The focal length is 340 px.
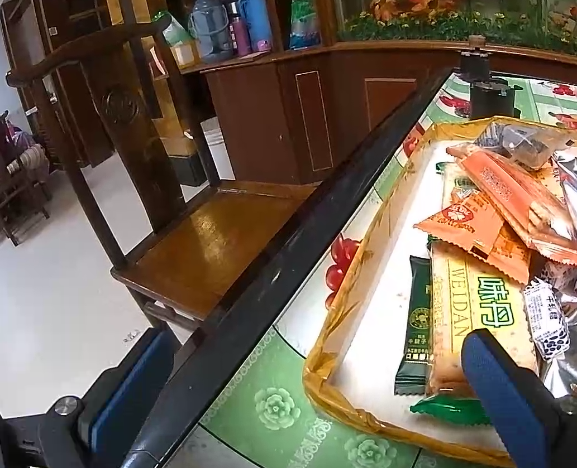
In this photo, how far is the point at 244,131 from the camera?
1.628 meters

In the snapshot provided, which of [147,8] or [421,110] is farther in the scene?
[147,8]

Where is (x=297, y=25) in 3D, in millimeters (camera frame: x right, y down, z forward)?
(23, -940, 1344)

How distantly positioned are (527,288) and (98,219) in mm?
753

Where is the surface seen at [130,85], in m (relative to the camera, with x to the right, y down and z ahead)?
(-0.380, -0.347, 0.699)

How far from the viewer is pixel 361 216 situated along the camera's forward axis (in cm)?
22.6

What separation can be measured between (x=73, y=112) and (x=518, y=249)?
3.712 meters

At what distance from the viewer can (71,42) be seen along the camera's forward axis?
0.538m

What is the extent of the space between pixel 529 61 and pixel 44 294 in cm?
259.1

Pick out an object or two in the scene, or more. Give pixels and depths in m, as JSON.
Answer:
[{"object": "black edge rail", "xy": [276, 279], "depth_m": 0.205}, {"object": "dark green bar", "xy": [419, 318], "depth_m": 0.165}, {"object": "wooden chair", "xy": [187, 212], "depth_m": 0.876}, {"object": "Weidan cracker pack", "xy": [466, 318], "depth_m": 0.135}]

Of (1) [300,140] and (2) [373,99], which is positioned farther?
(1) [300,140]

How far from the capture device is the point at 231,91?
152.0 centimetres

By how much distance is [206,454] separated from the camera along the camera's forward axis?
123mm

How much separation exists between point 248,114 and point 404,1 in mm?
871

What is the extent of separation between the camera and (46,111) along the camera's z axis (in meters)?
0.531

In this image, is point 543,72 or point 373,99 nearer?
point 543,72

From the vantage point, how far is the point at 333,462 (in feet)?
0.410

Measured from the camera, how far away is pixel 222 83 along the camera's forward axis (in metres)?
1.517
